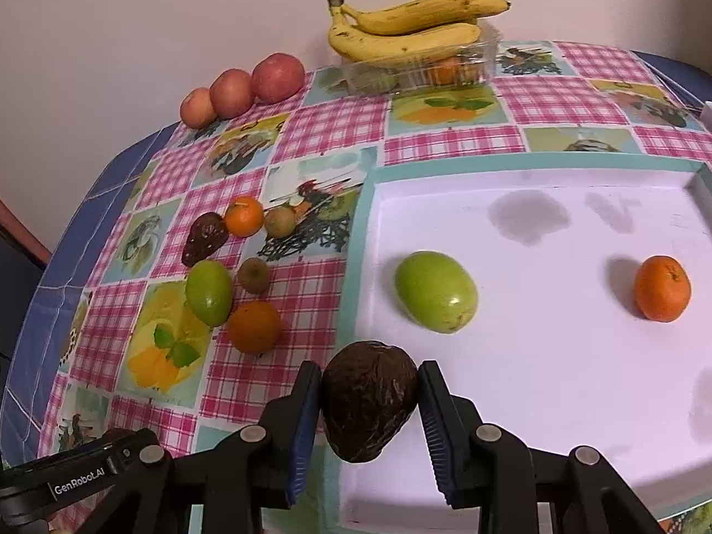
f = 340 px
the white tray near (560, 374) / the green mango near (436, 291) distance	3 in.
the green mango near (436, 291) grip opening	2 in.
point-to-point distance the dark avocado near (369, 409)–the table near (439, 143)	10 in.
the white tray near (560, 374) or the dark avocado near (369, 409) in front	The dark avocado.
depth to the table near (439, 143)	11 in.
